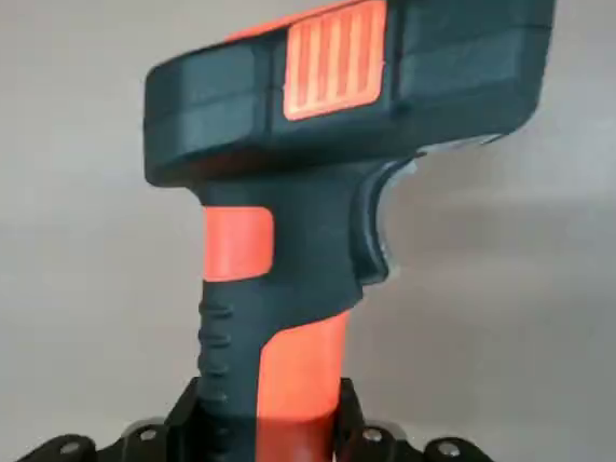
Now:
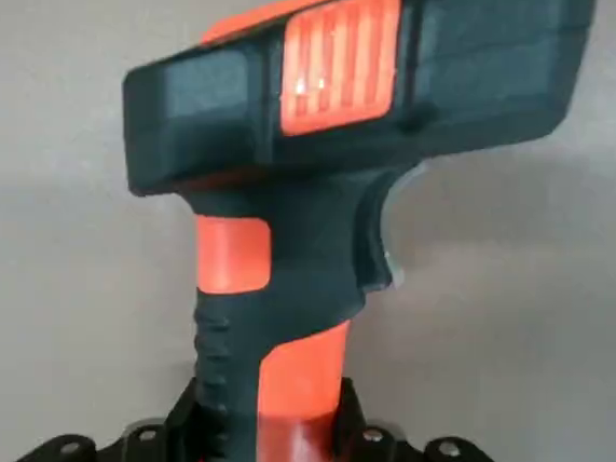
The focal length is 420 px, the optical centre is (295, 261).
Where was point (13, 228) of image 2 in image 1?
[150, 240]
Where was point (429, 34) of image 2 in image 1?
moved
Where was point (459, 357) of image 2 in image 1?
[424, 323]
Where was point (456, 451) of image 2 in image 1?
on the gripper
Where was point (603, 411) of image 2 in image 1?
[516, 359]
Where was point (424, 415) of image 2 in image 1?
[403, 361]
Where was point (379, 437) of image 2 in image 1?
on the gripper
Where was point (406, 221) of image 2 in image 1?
[389, 238]
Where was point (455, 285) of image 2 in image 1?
[420, 277]
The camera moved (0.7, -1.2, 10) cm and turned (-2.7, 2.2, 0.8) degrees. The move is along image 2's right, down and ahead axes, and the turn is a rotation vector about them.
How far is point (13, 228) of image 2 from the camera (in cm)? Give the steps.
Same point in image 1: (150, 240)
Lens distortion: small
Corrected for the turn = (150, 240) rotated by (2.7, -2.2, -0.8) degrees = (131, 222)
Shift in x = 131 - 13 = 118 px
Pixels from centre = 131 - 295 = -164 px
Depth = (focal length · move right - pixels from centre · move ahead) / shift = (420 · 0.7 - (-164) · 10) / 118 = (294 - (-1640)) / 118 = 1934 / 118 = 16.4 cm
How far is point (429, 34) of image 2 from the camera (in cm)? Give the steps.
Same point in image 1: it moved, so can't triangulate
Depth by eye ≈ 7.9 cm
